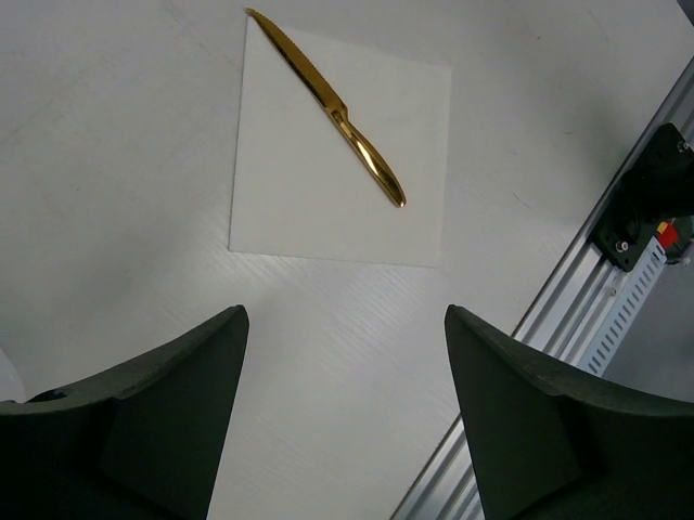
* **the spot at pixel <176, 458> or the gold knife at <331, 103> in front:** the spot at pixel <176, 458>
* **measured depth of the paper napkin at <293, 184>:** 36.8 centimetres
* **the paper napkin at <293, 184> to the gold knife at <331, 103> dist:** 8.2 centimetres
